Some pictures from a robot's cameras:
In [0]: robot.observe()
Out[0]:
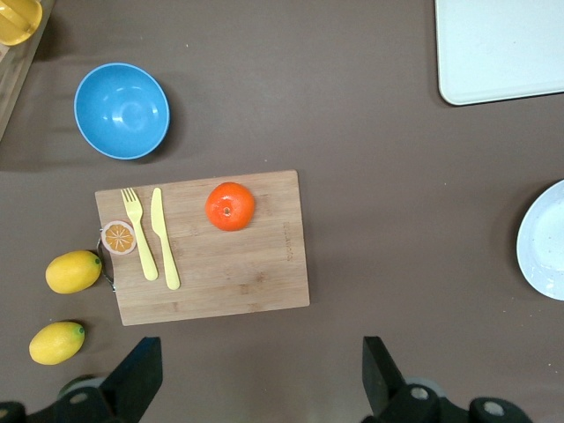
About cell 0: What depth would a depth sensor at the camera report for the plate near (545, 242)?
About 599 millimetres.
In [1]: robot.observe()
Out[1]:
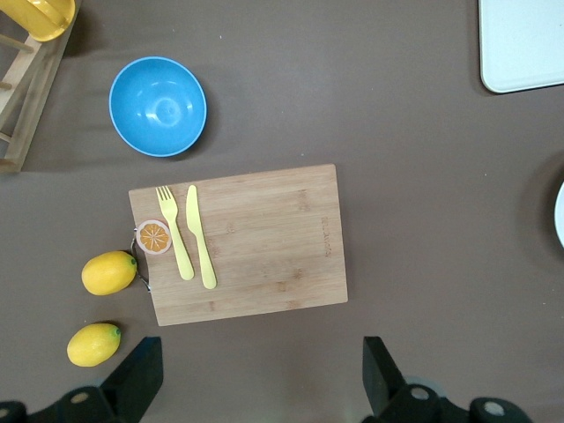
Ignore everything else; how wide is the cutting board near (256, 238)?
My estimate is 236 millimetres.
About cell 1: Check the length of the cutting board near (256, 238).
341 millimetres or so.
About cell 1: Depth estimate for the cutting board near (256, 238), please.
558 millimetres.
